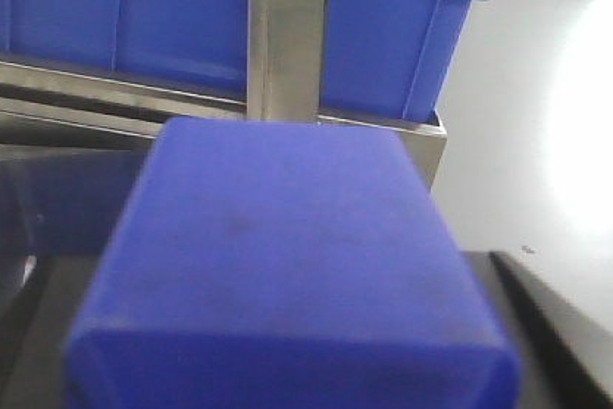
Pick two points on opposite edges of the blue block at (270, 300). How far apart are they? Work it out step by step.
Physical size ~ 4.1 cm
Endpoints: (84, 300), (484, 300)
Apparent size = 484 - 84 = 400 px
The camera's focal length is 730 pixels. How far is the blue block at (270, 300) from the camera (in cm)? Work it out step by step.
Depth = focal length * physical size / apparent size = 730 * 4.1 / 400 = 7.5 cm
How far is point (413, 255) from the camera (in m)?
0.084
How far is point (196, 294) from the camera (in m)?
0.075
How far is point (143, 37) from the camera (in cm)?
68.6
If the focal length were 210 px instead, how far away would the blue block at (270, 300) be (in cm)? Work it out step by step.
Depth = focal length * physical size / apparent size = 210 * 4.1 / 400 = 2.2 cm
